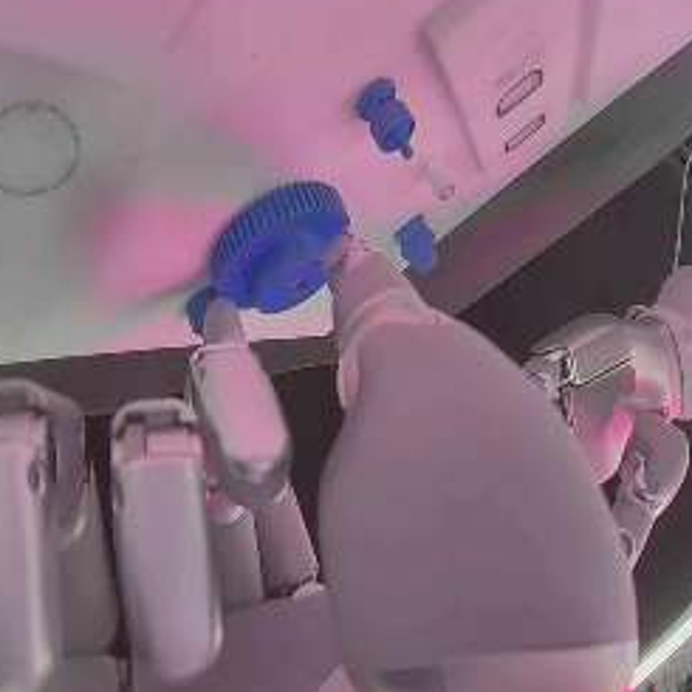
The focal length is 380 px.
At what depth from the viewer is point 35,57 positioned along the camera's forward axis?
50 mm

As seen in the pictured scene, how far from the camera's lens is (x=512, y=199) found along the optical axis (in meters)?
0.28

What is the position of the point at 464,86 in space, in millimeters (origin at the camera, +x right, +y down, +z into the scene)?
(43, -76, 124)

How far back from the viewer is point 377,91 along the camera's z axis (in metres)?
0.11

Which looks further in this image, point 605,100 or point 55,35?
point 605,100

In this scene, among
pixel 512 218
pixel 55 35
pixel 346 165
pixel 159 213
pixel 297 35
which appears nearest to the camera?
pixel 55 35

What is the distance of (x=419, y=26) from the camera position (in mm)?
97

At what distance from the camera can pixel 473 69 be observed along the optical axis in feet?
0.39

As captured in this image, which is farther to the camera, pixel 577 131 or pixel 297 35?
pixel 577 131

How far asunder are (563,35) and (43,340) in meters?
0.23

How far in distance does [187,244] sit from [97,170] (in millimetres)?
49

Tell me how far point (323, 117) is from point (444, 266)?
255 millimetres

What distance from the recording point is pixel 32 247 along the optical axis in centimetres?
8.4

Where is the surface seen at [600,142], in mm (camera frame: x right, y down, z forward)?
(212, -137, 262)

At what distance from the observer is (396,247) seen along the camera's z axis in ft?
0.79

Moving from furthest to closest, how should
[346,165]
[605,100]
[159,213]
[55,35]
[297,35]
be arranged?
1. [605,100]
2. [346,165]
3. [159,213]
4. [297,35]
5. [55,35]

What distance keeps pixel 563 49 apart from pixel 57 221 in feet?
0.63

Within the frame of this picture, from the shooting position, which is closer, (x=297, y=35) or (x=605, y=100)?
(x=297, y=35)

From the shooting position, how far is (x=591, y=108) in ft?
0.65

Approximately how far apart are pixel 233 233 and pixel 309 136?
0.04 meters

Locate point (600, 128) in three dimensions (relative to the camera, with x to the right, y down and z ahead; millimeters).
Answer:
(190, -131, 233)

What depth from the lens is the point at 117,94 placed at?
69mm

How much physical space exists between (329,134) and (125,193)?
6.7cm
